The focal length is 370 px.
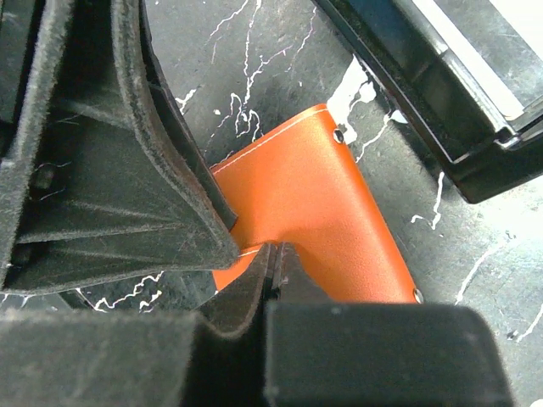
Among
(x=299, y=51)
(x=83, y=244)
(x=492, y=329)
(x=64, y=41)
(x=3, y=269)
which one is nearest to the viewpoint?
(x=64, y=41)

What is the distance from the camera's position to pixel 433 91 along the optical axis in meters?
0.114

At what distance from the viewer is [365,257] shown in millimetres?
140

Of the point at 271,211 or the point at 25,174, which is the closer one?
the point at 25,174

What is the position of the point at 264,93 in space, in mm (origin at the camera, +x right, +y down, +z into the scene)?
(-3, -52, 176)

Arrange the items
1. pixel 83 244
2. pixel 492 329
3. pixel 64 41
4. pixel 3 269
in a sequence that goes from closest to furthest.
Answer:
pixel 64 41 < pixel 3 269 < pixel 83 244 < pixel 492 329

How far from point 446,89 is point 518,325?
0.328 feet

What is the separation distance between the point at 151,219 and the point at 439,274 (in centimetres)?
11.6

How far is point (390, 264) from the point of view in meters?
0.137

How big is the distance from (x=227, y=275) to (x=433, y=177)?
0.098 m

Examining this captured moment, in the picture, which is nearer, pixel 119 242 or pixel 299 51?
pixel 119 242

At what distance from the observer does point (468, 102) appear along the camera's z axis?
0.345 ft

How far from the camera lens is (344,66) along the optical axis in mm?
161

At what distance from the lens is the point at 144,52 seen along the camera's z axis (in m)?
0.113

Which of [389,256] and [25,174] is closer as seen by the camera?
[25,174]

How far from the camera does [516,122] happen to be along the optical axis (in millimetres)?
109

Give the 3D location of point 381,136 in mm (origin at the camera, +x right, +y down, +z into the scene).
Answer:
(48, -29, 156)

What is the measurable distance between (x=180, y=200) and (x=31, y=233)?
0.130ft

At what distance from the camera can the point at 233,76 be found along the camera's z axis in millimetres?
181

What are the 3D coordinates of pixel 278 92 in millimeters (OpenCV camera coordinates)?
(4, -52, 173)

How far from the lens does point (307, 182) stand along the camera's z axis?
0.150 m

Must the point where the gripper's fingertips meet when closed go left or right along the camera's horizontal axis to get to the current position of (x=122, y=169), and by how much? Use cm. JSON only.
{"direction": "left", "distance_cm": 4.3}

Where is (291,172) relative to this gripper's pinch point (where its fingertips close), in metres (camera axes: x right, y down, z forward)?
(0.006, -0.032, 0.004)

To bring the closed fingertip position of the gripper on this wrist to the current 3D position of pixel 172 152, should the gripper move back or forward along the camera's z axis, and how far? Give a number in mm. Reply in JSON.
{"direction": "back", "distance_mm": 44}

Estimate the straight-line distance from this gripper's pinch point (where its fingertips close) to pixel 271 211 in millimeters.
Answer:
18

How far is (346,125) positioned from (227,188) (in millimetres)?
60

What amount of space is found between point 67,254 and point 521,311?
0.167m
